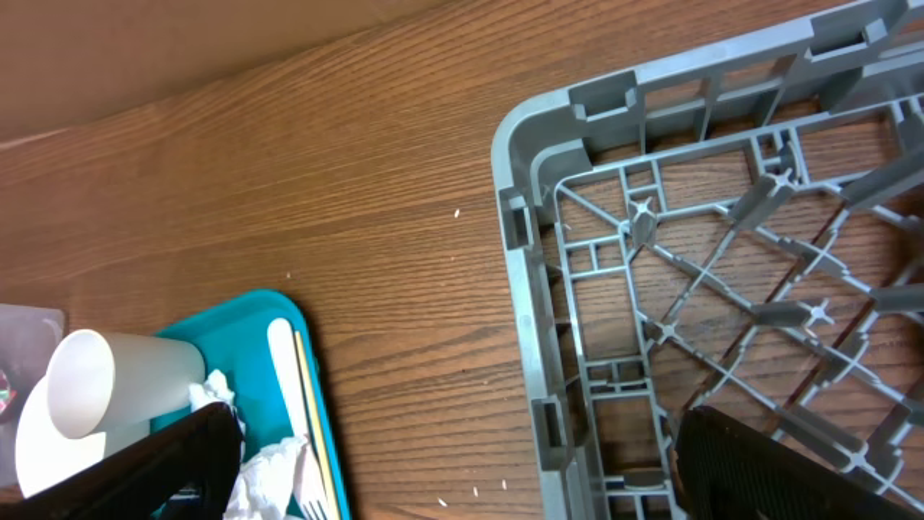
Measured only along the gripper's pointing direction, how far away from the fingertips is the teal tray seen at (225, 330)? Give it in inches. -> I'd say 10.4 inches.
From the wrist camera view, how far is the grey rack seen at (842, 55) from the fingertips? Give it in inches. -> About 8.6 inches straight-line.
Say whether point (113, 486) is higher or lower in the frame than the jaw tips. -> In the frame, point (113, 486) appears lower than the jaw tips.
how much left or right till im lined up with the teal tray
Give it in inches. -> I'd say 7.9 inches to the left.
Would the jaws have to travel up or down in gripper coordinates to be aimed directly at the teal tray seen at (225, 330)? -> It's down.
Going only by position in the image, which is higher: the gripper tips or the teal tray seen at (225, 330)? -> The teal tray seen at (225, 330) is higher in the image.
